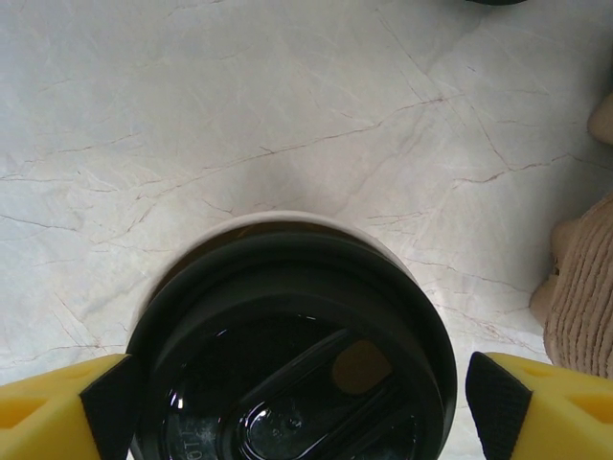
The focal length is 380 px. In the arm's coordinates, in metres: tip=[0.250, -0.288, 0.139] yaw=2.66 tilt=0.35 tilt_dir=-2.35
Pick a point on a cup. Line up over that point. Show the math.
Cup: at (287, 355)
Going straight down, the gripper lands at: (304, 373)
Error right in the picture: about -0.003 m
Error up in the picture: about 0.006 m
Picture right, in the arm's axes = (cos(yaw), sin(yaw)) = (cos(2.66), sin(2.66)) = (-0.886, 0.463)
Picture up, in the arm's axes = (-sin(yaw), cos(yaw)) = (-0.463, -0.886)
Move = error right * picture right + error up * picture up = -0.003 * (-0.886, 0.463) + 0.006 * (-0.463, -0.886) = (0.000, -0.007) m
New position = tip + move = (0.250, -0.288) + (0.000, -0.007) = (0.250, -0.295) m
Distance to move = sqrt(0.000^2 + (-0.007)^2) = 0.007 m
Lined up before the move (within 0.02 m)? 0.007 < 0.02, so yes
